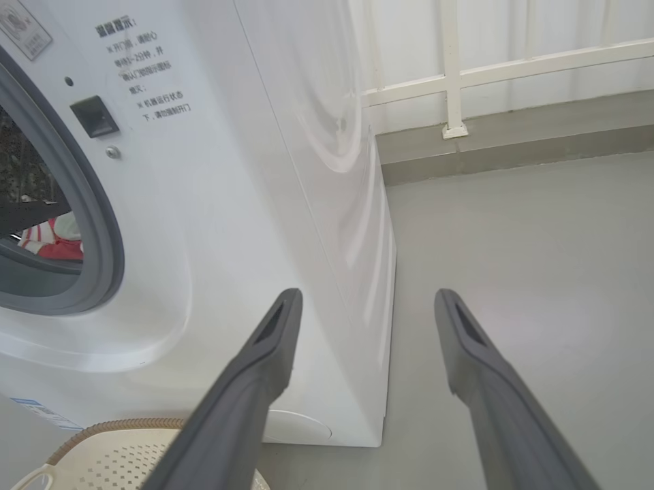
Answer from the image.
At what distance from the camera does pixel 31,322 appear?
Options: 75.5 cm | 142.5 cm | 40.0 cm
40.0 cm
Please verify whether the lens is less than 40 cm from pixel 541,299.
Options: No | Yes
No
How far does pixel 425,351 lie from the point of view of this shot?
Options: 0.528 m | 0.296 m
0.528 m
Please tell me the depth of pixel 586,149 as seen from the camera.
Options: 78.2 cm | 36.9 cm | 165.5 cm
78.2 cm
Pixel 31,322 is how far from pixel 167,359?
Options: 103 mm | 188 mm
188 mm
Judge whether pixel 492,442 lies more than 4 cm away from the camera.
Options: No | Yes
Yes
